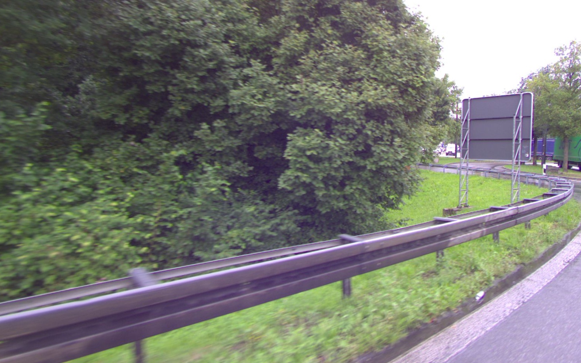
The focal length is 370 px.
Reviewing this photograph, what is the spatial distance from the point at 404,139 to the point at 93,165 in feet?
20.1

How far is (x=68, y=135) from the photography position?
8405 mm

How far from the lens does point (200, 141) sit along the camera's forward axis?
792cm

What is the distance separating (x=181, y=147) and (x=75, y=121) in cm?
259

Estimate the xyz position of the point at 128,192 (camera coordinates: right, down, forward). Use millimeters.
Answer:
(-2754, 177, 6557)

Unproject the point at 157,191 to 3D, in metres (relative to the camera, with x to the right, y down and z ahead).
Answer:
(-2.26, 0.15, 6.53)

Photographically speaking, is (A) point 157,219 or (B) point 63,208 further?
(A) point 157,219

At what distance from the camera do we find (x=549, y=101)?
103 ft

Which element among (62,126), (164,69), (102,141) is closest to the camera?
(164,69)

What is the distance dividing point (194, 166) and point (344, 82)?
357 centimetres

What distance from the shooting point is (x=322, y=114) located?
6862 millimetres

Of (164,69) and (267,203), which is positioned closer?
(164,69)

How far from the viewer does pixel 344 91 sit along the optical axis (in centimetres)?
701

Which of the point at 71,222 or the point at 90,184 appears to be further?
the point at 90,184

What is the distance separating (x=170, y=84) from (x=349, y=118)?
13.1 feet

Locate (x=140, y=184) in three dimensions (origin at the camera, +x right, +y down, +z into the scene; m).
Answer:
(-2.56, 0.04, 6.57)

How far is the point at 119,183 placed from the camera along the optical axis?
23.0 ft

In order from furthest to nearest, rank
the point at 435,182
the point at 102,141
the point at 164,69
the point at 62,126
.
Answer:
the point at 435,182
the point at 62,126
the point at 102,141
the point at 164,69

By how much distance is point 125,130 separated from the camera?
898 cm

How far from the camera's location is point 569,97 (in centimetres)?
2978

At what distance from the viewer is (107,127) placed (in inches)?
349

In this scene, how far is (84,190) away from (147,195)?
1449 millimetres

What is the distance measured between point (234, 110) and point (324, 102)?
1970 millimetres
